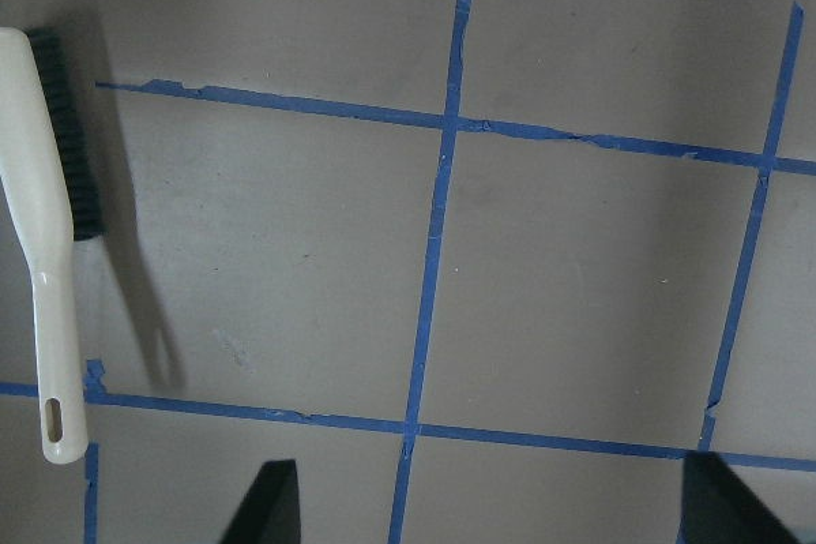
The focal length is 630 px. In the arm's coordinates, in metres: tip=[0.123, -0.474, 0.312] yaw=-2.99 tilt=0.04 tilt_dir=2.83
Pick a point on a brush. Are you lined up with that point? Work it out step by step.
Brush: at (49, 228)
Spot straight below the gripper: (441, 265)
Gap right in the image ≈ -0.256 m
Gap up in the image ≈ 0.041 m
Image right, in the arm's axes = (cos(yaw), sin(yaw)) = (cos(-2.99), sin(-2.99)) = (-0.989, -0.151)
Image up, in the arm's axes = (-sin(yaw), cos(yaw)) = (0.151, -0.989)
Move = gap right × image right + gap up × image up = -0.256 × (-0.989, -0.151) + 0.041 × (0.151, -0.989) = (0.259, -0.002) m
Goal = tip + move = (0.123, -0.474) + (0.259, -0.002) = (0.382, -0.476) m
Length of the move = √(0.259² + (-0.002)²) = 0.259 m
Lined up (within 0.02 m)? 0.259 ≥ 0.02, so no
